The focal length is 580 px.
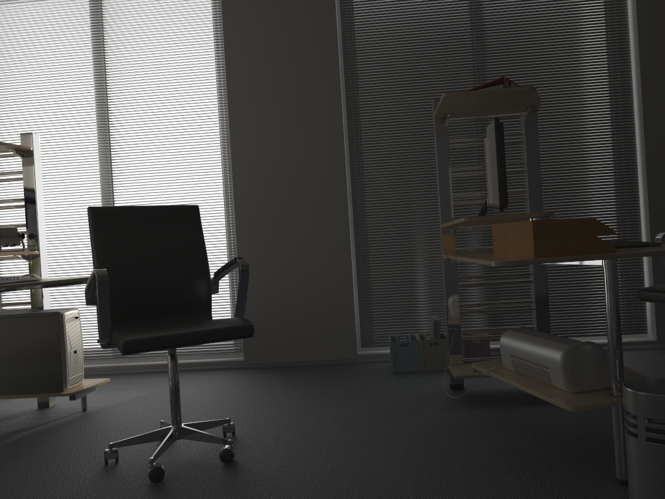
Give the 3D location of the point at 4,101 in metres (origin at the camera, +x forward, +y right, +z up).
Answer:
(4.37, -2.48, 1.13)

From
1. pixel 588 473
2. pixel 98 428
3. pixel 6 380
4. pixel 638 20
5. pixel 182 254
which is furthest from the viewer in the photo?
pixel 638 20

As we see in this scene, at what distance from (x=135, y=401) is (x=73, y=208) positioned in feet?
5.86

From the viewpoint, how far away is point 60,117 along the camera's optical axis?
4.20 m

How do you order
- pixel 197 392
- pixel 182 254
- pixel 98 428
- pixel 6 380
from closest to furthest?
pixel 182 254, pixel 98 428, pixel 6 380, pixel 197 392

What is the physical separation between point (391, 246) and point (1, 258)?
2434 mm

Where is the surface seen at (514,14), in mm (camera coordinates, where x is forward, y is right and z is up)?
(3972, 1256, 1619)

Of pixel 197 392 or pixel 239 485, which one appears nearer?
pixel 239 485

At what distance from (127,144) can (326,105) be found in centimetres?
147

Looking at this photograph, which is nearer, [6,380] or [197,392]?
[6,380]

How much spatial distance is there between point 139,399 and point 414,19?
3.06 metres

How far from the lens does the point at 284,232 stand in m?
4.02

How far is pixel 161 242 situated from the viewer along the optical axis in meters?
2.56

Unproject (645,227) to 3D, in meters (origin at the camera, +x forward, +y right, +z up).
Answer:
(3.90, 2.12, 0.15)

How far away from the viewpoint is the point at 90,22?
4.29 m

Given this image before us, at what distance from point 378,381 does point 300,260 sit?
3.45ft

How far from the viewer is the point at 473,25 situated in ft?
13.1

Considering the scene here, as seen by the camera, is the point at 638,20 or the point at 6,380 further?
the point at 638,20

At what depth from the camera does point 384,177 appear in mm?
4039

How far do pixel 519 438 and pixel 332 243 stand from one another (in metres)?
2.03

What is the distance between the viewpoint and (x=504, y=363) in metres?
2.26

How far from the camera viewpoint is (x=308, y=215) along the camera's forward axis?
4013 millimetres

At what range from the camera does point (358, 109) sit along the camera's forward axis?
4054mm
